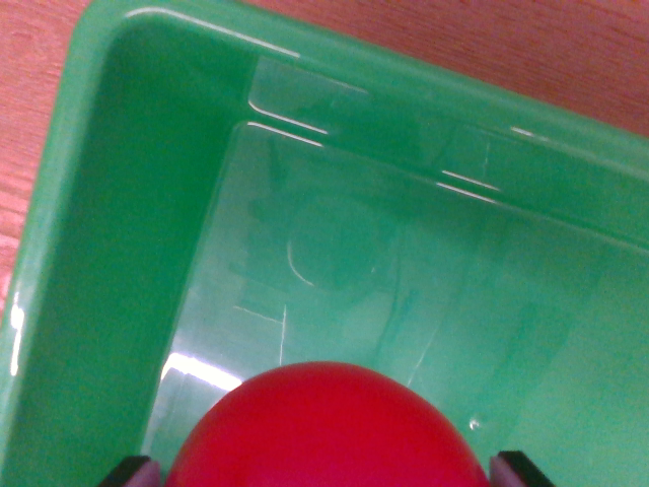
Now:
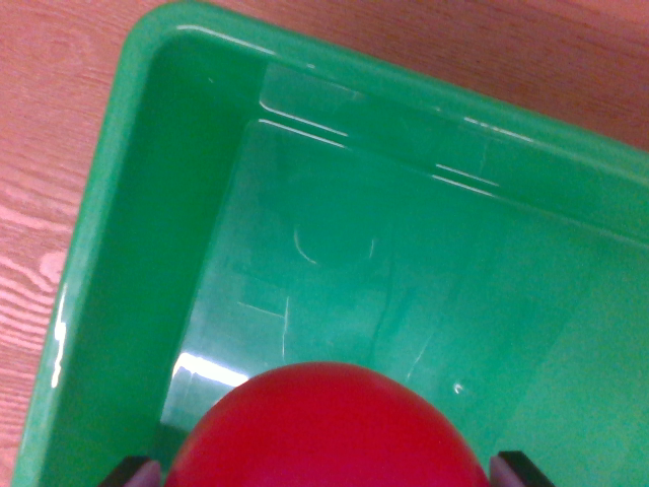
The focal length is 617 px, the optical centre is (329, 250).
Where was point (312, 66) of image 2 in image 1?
[308, 57]
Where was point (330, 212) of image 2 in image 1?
[329, 227]
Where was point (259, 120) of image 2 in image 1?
[248, 123]
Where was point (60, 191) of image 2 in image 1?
[23, 203]
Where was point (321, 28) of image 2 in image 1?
[320, 18]
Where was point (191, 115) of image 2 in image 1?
[164, 117]
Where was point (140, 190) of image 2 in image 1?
[100, 208]
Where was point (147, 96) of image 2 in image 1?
[104, 95]
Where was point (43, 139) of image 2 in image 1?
[3, 145]
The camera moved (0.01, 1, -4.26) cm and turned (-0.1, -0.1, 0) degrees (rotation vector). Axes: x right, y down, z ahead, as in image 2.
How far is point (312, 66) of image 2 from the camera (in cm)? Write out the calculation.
In image 1: (308, 57)
Lens distortion: small
With the camera's turn undone = (308, 57) rotated by (0.1, 0.1, 0) degrees = (309, 56)
Parallax in y = 56 − 66 = -10 px
Pixels from centre = 56 − 250 = -194 px
Depth = (focal length × move down − pixels from centre × move ahead) ÷ parallax = (617 × 1 − (-194) × (-4.26)) ÷ (-10) = (617 − 826.44) ÷ (-10) = -209.44 ÷ (-10) = 20.9 cm
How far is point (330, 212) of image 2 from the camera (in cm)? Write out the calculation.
In image 1: (329, 227)
Lens distortion: small
With the camera's turn undone = (329, 227) rotated by (0.1, 0.1, 0) degrees = (330, 226)
Parallax in y = 226 − 212 = 14 px
Pixels from centre = 226 − 250 = -24 px
Depth = (focal length × move down − pixels from centre × move ahead) ÷ parallax = (617 × 1 − (-24) × (-4.26)) ÷ 14 = (617 − 102.24) ÷ 14 = 514.76 ÷ 14 = 36.8 cm
